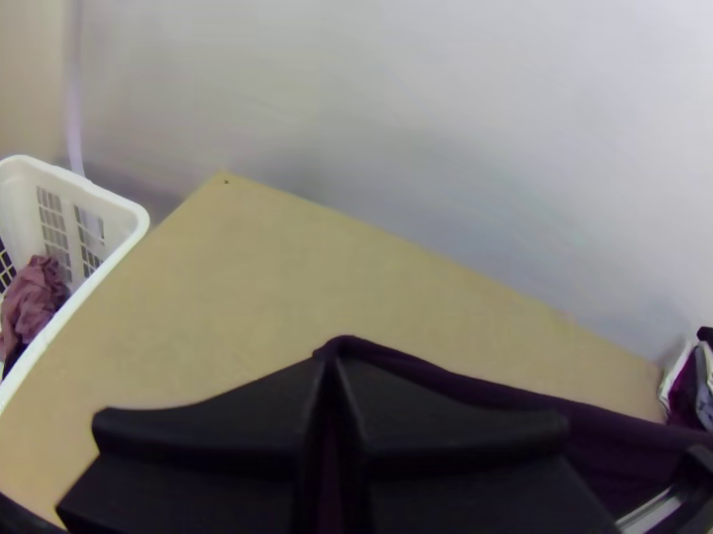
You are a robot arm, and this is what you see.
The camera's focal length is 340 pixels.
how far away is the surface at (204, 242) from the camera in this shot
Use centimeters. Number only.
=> 37
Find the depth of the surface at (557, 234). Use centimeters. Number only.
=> 51
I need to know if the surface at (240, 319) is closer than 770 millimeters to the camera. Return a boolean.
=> True
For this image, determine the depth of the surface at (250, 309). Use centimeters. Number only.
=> 33
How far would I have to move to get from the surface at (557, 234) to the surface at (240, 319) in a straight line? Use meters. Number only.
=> 0.51
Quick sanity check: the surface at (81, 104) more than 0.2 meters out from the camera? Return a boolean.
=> True
